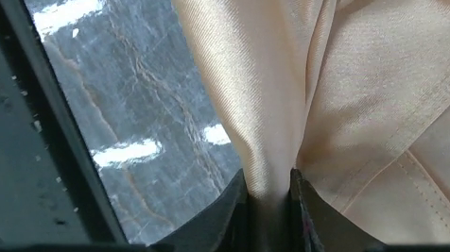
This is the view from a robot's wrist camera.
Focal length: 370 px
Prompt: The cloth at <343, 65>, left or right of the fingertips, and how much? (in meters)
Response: From here, 0.027 m right.

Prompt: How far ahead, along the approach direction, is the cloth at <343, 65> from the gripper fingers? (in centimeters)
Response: Roughly 2.2 cm ahead of the tips.

